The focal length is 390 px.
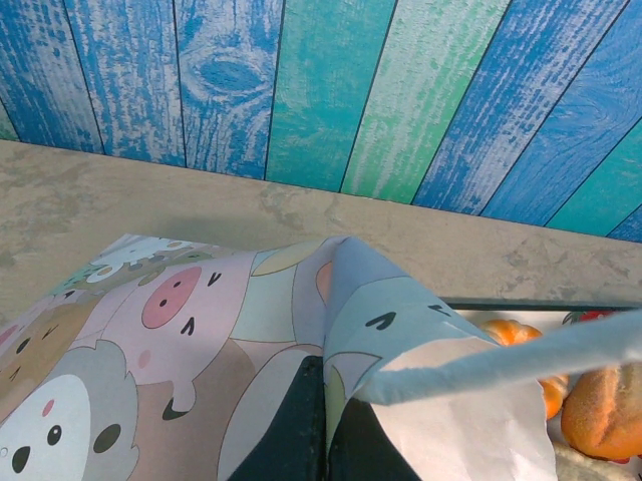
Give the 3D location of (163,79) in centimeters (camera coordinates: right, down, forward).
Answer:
(-16.1, -16.3, 39.3)

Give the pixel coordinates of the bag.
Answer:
(192, 321)

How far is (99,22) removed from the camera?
0.353m

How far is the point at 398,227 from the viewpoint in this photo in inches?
18.00

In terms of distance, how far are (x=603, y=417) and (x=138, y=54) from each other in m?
0.503

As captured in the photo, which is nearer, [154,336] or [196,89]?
[154,336]

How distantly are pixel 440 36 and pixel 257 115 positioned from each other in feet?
0.647

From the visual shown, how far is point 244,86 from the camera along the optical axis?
39.7 cm

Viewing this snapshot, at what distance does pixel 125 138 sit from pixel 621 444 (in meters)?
0.539

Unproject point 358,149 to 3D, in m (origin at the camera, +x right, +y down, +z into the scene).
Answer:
(0.041, -0.104, 0.449)

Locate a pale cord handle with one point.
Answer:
(502,364)

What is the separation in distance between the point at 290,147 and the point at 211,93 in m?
0.102

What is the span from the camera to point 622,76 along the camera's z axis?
37.4cm

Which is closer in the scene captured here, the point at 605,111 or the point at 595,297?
the point at 605,111

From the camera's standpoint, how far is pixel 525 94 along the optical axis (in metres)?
0.392

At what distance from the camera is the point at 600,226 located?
524mm

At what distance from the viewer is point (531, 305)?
0.415 m

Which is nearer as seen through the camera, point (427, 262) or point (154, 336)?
point (154, 336)

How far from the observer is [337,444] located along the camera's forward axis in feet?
0.191
